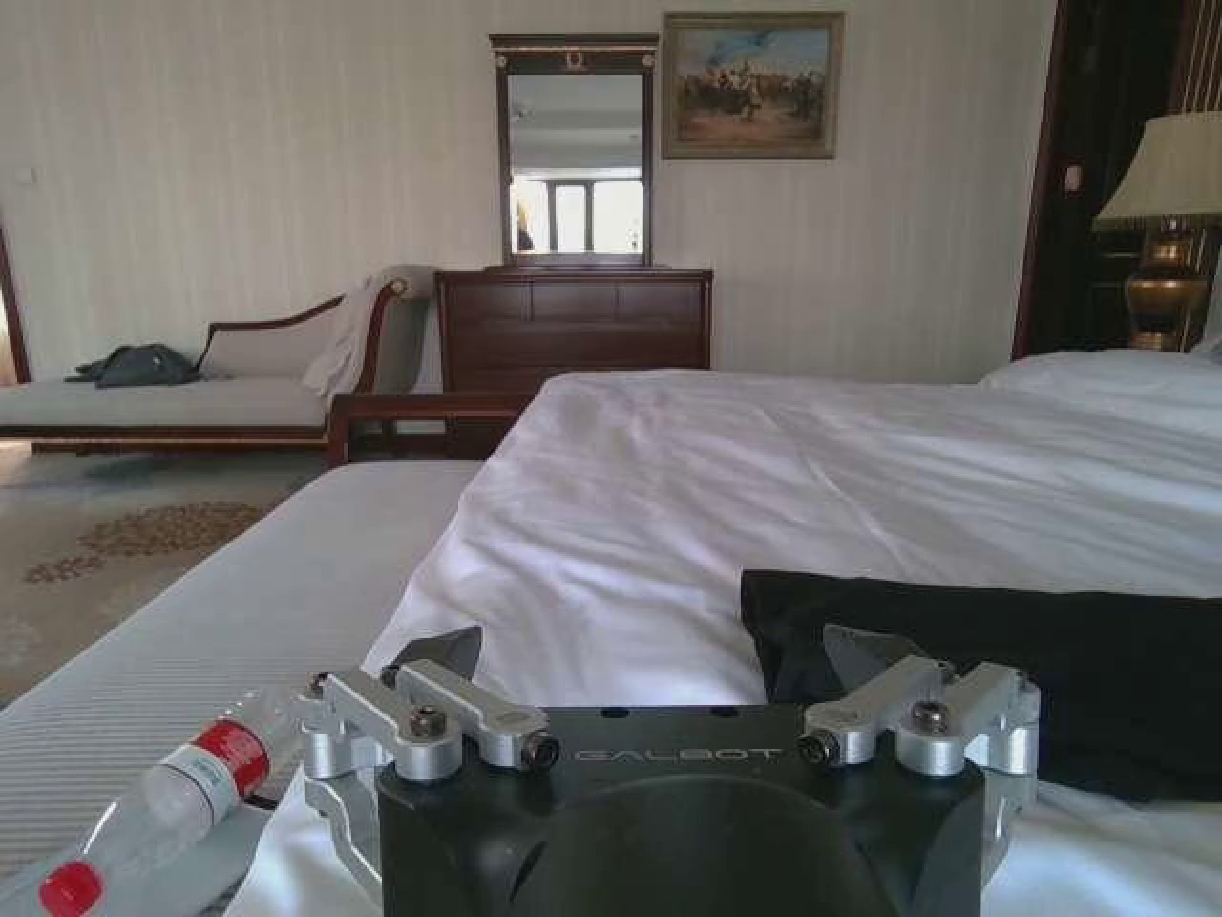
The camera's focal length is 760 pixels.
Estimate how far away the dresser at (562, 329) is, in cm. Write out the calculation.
Physical size ≈ 114.2 cm
Endpoints: (440, 329), (709, 329)
Size in the image = 709 − 440 = 269 px
Distance from the camera = focal length × physical size / size in the image = 760 × 114.2 / 269 = 322.6 cm
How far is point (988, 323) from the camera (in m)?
3.68
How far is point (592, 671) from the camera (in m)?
0.47
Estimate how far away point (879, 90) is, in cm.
341.3
